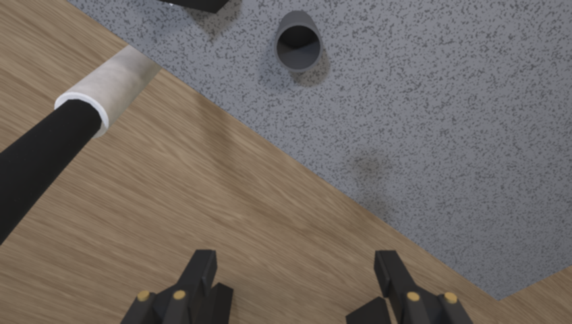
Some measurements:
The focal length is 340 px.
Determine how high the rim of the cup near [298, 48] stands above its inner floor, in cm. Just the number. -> 9.4
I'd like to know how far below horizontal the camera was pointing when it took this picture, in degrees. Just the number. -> 55
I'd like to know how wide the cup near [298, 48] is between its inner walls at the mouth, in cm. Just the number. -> 5.7
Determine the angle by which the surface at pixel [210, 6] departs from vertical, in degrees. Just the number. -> 21
